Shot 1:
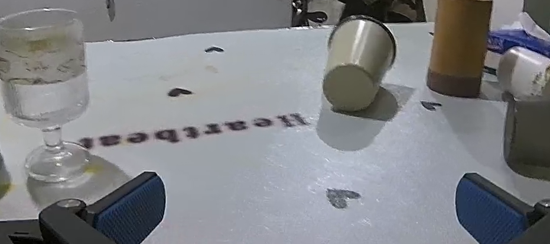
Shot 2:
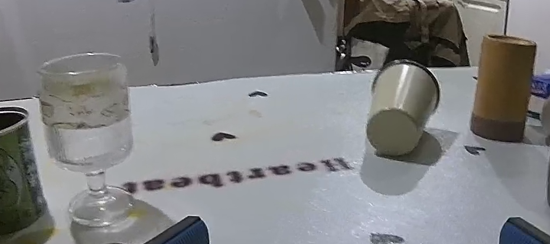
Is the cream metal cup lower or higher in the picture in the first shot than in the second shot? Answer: higher
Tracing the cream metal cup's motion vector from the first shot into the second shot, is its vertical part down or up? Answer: down
